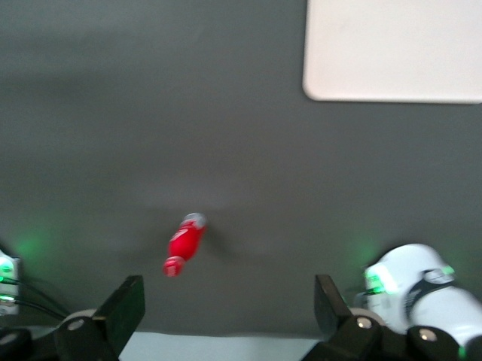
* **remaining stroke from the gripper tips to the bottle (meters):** 0.376
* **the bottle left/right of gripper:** left
